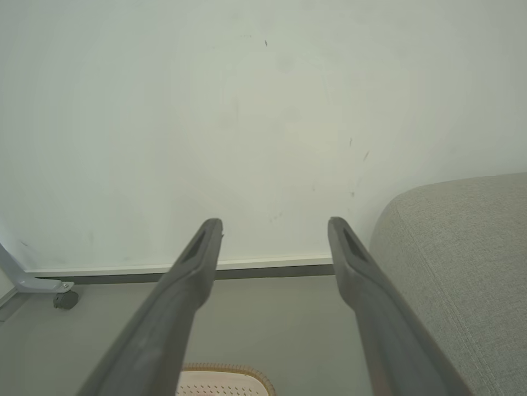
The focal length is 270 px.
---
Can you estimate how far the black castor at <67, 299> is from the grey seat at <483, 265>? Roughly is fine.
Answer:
102 cm.
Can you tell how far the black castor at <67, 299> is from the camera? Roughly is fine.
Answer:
81 cm.
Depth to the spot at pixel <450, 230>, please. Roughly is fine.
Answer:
32 cm.
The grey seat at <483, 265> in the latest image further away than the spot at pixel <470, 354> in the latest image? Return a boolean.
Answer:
True
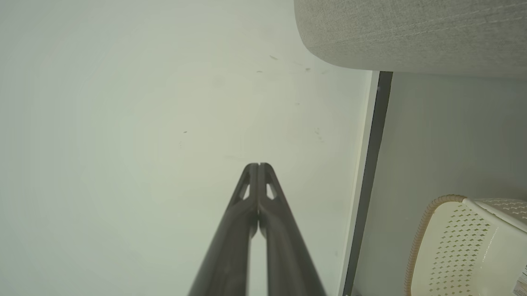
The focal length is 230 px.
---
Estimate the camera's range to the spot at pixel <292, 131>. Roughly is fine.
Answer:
66 cm.
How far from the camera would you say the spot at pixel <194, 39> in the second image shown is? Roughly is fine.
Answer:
56 cm.
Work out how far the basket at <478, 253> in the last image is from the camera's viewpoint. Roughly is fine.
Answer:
40 cm.
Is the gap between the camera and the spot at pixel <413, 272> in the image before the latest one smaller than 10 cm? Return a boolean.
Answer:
False
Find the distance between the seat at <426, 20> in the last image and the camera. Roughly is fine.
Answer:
16 cm.
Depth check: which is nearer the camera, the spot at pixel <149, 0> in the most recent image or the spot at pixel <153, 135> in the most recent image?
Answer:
The spot at pixel <149, 0> in the most recent image.
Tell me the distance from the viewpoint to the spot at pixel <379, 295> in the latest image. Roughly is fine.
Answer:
73 cm.
